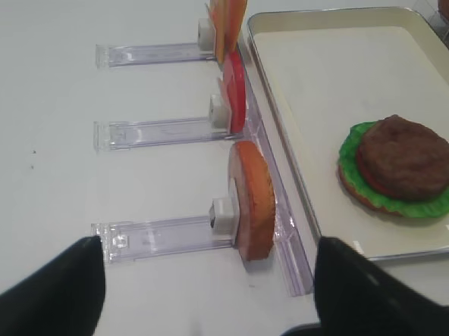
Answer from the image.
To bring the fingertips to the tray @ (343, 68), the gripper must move 18.0cm right, 1.0cm up and 39.3cm forward.
